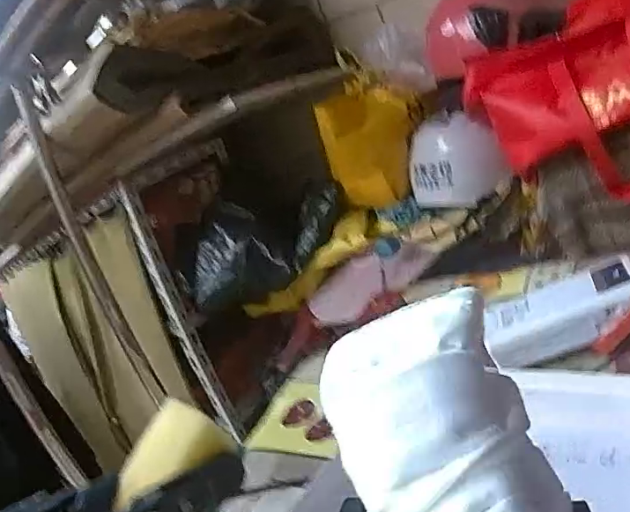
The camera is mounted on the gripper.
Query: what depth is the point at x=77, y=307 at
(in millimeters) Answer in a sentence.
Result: From the viewpoint of this photo, the point at x=77, y=307 is 1395 millimeters away.
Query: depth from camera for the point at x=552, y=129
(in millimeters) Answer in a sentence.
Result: The camera is separated from the point at x=552, y=129 by 640 millimeters.
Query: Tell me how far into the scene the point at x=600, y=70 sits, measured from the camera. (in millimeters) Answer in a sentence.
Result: The point at x=600, y=70 lies at roughly 597 millimeters from the camera.
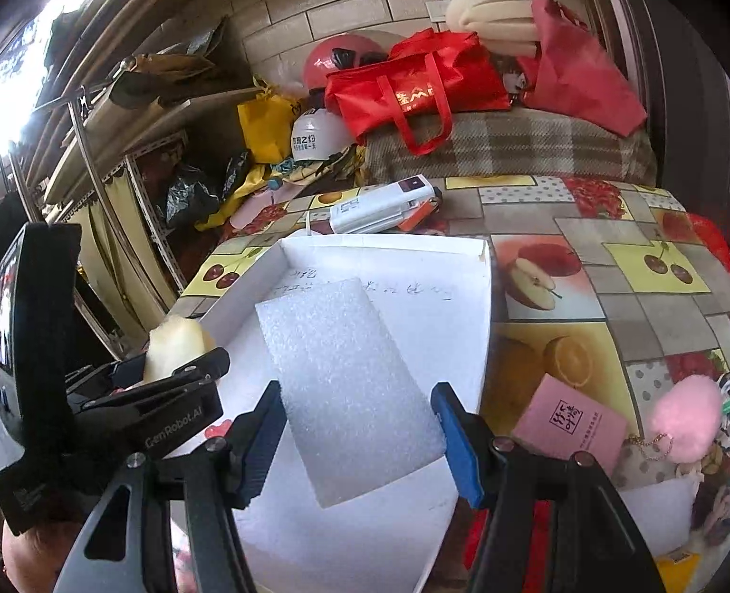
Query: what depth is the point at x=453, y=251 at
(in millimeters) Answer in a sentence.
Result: From the viewpoint of this photo, the point at x=453, y=251 is 276 millimeters away.
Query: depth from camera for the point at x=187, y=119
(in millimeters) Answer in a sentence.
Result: The camera is separated from the point at x=187, y=119 by 699 millimeters.
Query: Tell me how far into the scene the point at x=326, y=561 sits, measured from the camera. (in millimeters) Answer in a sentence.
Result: The point at x=326, y=561 lies at roughly 114 millimeters from the camera.
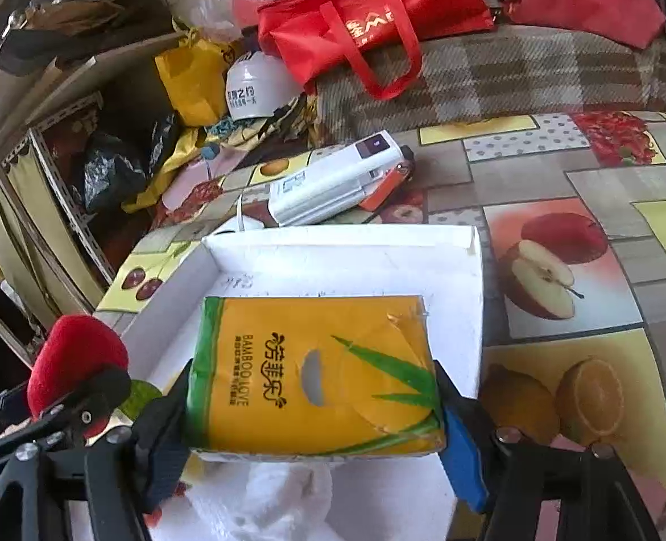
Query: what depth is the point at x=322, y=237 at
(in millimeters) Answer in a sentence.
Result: From the viewpoint of this photo, the point at x=322, y=237 is 274 millimeters away.
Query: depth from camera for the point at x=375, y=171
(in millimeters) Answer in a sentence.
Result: The camera is separated from the point at x=375, y=171 by 330 millimeters.
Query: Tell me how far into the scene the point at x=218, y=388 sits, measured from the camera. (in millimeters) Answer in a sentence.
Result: The point at x=218, y=388 lies at roughly 90 millimeters from the camera.
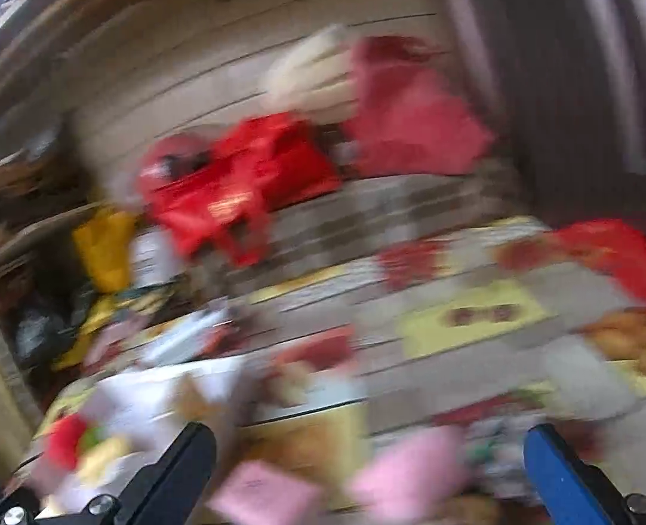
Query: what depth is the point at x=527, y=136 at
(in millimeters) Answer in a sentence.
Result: From the viewpoint of this photo, the point at x=527, y=136 is 646 millimeters away.
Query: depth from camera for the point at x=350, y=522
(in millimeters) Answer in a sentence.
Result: The camera is separated from the point at x=350, y=522 by 196 millimeters.
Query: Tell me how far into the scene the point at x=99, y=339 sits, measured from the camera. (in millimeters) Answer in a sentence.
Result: The point at x=99, y=339 lies at roughly 928 millimeters from the camera.
